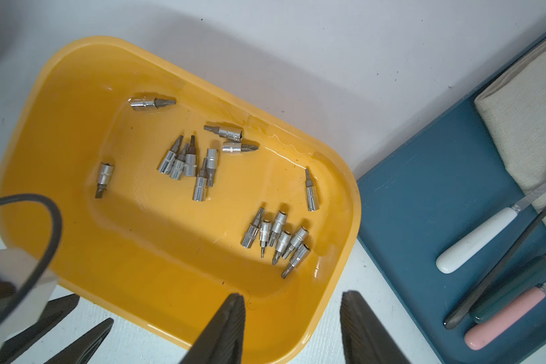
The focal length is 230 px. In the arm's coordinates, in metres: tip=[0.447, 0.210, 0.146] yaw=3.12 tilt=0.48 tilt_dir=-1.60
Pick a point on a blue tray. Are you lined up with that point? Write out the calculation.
Blue tray: pixel (442, 183)
Spot straight below the gripper: (274, 227)
Offset right in the image ≈ 0.165 m
Offset up in the image ≈ 0.042 m
Image right, in the arm's axes = (cos(yaw), sin(yaw)) = (cos(3.12), sin(3.12)) = (-1.000, 0.022)
Image up, in the arm's axes = (-sin(yaw), cos(yaw)) = (-0.022, -1.000)
Move = offset right · image right + offset up · image up = 0.165 · (-1.000, 0.022) + 0.042 · (-0.022, -1.000) = (-0.166, -0.038) m
Goal = tip + move = (0.447, 0.210) + (-0.166, -0.038) = (0.281, 0.172) m
Distance to move = √((-0.166)² + (-0.038)²) = 0.170 m
Lined up (within 0.02 m)? 0.170 ≥ 0.02, so no
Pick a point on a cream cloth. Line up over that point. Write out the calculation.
Cream cloth: pixel (529, 106)
Spot straight below the gripper: (274, 227)
Offset right in the image ≈ 0.226 m
Offset up in the image ≈ 0.107 m
Image right, in the arm's axes = (cos(yaw), sin(yaw)) = (cos(3.12), sin(3.12)) = (-1.000, 0.022)
Image up, in the arm's axes = (-sin(yaw), cos(yaw)) = (-0.022, -1.000)
Move = offset right · image right + offset up · image up = 0.226 · (-1.000, 0.022) + 0.107 · (-0.022, -1.000) = (-0.228, -0.102) m
Goal = tip + move = (0.447, 0.210) + (-0.228, -0.102) = (0.219, 0.108) m
Distance to move = √((-0.228)² + (-0.102)²) = 0.250 m
Lined up before moving (within 0.02 m)? 0.250 ≥ 0.02, so no
